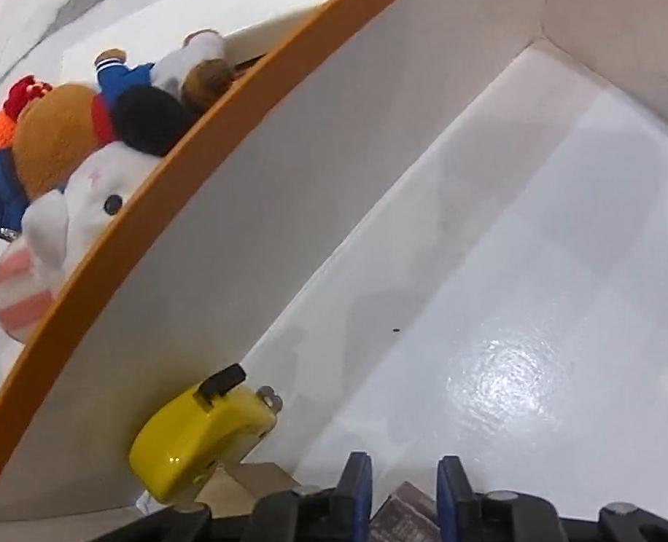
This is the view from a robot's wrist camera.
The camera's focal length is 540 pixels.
**What depth would a depth sensor at the camera report for pixel column 621, row 3 in inches?**
Around 7.2 in.

**Not the pixel distance, the real one: how far is pixel column 77, row 392 from pixel column 543, row 216 in inches?**
Roughly 7.1 in.

**what is distance of pixel column 77, row 392 to the camera
I need it in inches.**
5.2 in, roughly.

**I'd like to know which is nearer the camera: pixel column 543, row 216 or pixel column 108, row 205.**
Going with pixel column 108, row 205.

**Who is nearer to the camera, pixel column 156, row 538 or pixel column 44, row 487?**
Going with pixel column 156, row 538.

**how far away is pixel column 238, row 130 from the camera in this shot
I need it in inches.**
It's about 5.0 in away.

**Pixel column 44, row 487 from pixel column 238, row 130, distance in inches?**
They're about 4.5 in apart.

**How far is it from pixel column 621, row 3 over to pixel column 156, row 538 in inches?**
Around 9.3 in, point to point.

